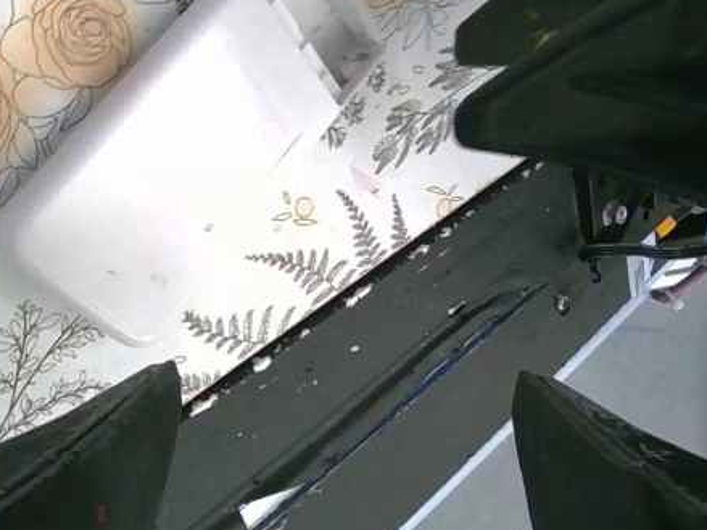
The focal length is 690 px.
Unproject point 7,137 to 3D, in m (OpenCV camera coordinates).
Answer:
(-0.089, -0.033, 0.180)

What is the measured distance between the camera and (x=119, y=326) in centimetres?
19.5

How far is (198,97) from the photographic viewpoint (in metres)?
0.193

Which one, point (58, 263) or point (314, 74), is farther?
point (314, 74)

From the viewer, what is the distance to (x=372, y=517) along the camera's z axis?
301mm

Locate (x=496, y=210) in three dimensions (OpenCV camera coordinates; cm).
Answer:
(6.5, -2.5, 31.5)

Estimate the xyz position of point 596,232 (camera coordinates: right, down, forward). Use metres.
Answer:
(0.127, -0.017, 0.360)

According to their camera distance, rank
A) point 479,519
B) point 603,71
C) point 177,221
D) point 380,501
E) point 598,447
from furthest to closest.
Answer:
point 479,519 → point 380,501 → point 177,221 → point 603,71 → point 598,447

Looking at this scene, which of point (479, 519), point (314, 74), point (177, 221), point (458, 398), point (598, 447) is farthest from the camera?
point (479, 519)

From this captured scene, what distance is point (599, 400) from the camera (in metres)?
0.417

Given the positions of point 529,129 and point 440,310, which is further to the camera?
point 440,310

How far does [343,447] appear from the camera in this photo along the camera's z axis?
281 millimetres

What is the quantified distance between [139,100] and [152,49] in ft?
0.066

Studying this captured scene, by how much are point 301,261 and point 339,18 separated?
84 mm

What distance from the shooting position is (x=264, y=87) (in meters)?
0.206

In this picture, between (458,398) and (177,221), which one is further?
(458,398)

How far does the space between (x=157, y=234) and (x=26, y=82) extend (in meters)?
0.050

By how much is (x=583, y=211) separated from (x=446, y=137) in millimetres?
108

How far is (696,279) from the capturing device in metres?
0.457

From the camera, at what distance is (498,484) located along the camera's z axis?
0.363 metres

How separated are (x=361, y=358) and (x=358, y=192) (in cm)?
6.7

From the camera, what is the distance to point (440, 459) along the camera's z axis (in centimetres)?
32.4

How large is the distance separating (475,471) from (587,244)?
13.2cm
